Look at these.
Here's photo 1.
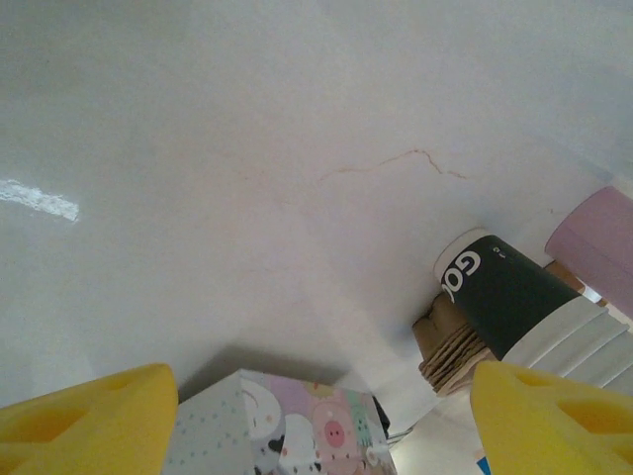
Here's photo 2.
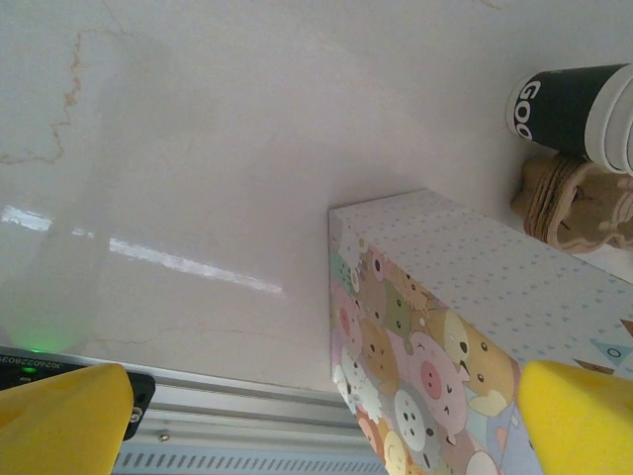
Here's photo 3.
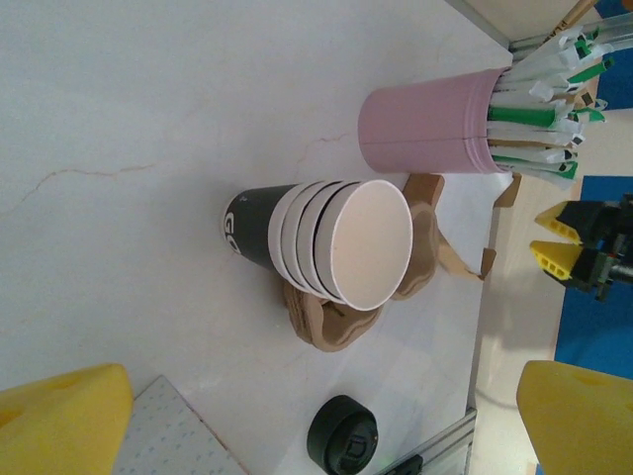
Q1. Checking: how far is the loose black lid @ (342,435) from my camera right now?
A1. 45.5 cm

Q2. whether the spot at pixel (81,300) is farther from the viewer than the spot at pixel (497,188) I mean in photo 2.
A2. no

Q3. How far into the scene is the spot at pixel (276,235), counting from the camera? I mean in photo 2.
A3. 34.5 cm

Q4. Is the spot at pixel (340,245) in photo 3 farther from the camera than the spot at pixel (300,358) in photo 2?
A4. no

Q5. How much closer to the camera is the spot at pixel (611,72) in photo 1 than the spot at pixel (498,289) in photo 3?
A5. 50.8 cm

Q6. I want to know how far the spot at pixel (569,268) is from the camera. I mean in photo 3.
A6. 46.9 cm

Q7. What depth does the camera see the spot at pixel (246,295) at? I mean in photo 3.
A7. 38.7 cm

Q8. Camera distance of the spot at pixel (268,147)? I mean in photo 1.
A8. 17.2 cm

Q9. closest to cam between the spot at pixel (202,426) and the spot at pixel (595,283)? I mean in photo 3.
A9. the spot at pixel (202,426)

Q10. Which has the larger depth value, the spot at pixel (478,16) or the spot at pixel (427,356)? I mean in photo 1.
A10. the spot at pixel (427,356)

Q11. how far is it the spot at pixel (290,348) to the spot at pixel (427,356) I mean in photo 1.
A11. 15.1 cm

